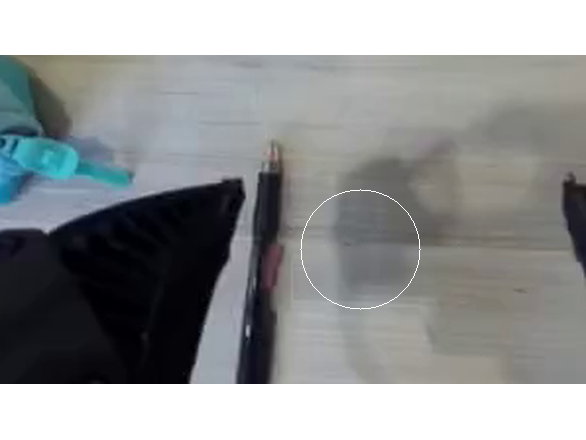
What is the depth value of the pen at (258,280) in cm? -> 39.5
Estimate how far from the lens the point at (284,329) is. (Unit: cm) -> 39.9
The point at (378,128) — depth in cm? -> 38.1
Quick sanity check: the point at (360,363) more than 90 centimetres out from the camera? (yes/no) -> No.
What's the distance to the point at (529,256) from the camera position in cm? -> 36.8
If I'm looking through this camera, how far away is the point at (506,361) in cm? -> 37.5
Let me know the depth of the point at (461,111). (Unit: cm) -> 37.1
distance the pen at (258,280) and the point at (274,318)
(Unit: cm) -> 2.2
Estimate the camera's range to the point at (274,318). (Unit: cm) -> 39.8
